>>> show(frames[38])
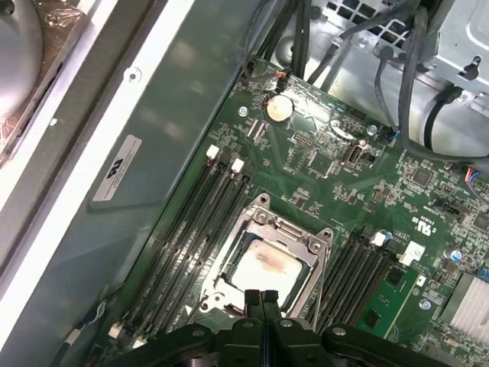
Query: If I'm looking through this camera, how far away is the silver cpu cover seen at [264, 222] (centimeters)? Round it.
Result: About 23 cm.
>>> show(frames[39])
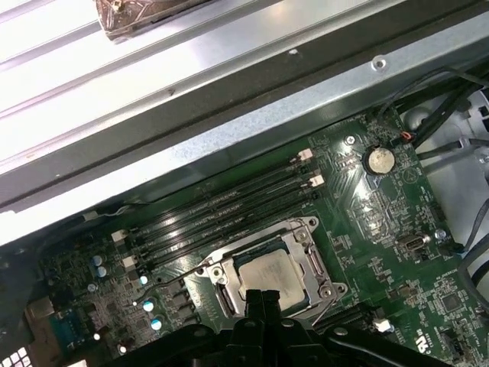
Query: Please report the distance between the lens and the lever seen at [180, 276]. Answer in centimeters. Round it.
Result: About 23 cm.
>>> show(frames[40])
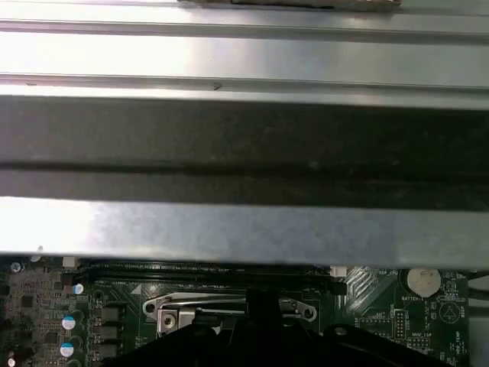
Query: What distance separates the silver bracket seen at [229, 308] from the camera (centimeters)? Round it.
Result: About 18 cm.
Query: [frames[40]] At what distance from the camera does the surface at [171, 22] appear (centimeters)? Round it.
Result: About 22 cm.
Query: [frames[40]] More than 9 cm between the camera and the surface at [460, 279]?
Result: Yes.
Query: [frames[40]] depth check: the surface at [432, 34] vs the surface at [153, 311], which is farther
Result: The surface at [432, 34].
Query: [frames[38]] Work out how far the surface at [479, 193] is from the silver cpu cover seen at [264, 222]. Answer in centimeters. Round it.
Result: About 17 cm.
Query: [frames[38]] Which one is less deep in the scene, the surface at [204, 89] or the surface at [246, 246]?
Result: The surface at [204, 89].
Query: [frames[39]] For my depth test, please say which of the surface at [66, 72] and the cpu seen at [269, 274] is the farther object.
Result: The surface at [66, 72].
